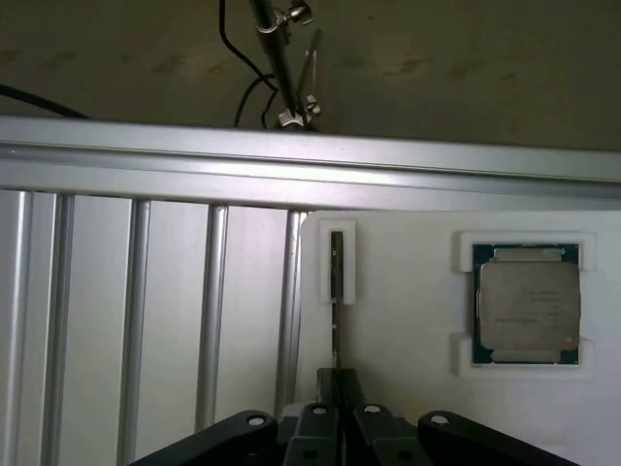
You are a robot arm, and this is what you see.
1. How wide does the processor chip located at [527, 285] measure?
Around 43 millimeters across.
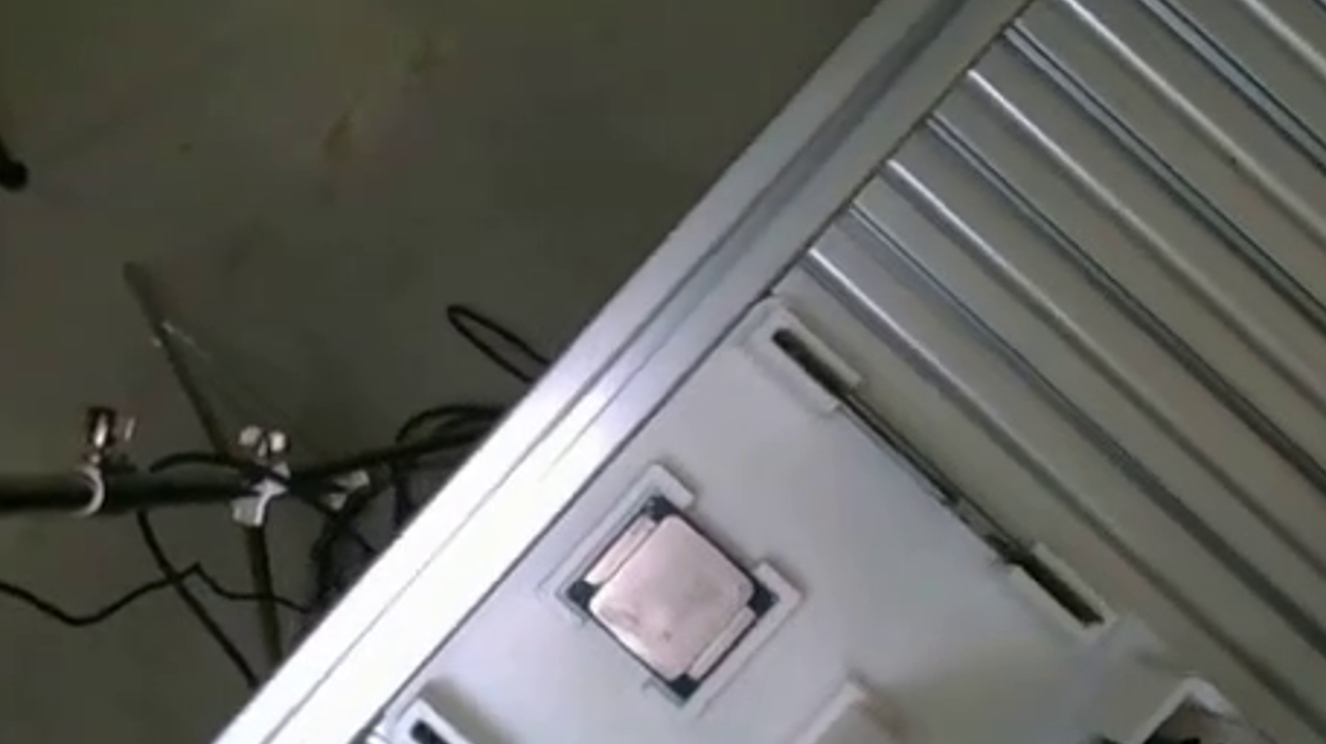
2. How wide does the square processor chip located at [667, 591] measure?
Around 51 millimeters across.
